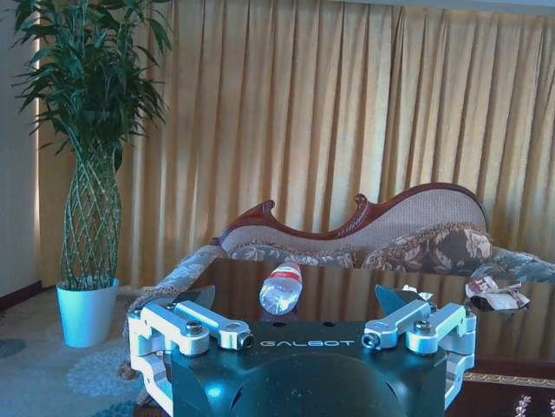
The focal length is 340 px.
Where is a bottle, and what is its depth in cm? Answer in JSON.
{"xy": [282, 287], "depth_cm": 59.8}
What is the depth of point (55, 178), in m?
2.608
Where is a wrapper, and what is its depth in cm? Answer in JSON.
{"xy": [496, 296], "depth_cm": 73.4}
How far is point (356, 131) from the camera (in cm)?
260.1
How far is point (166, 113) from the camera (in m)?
2.598
